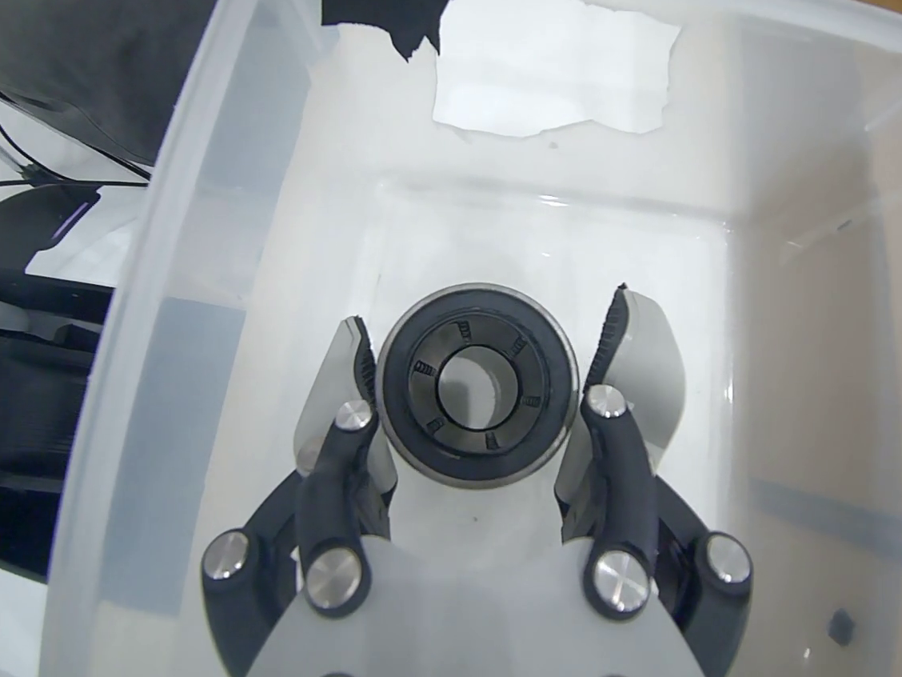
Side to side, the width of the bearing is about 51 mm.
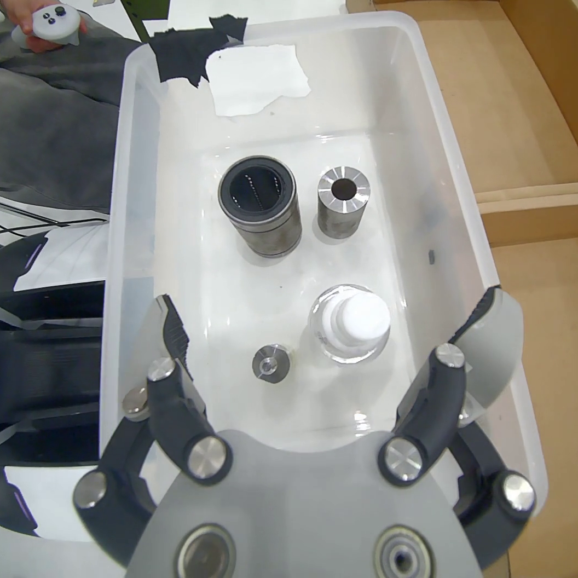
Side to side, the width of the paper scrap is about 48 mm.
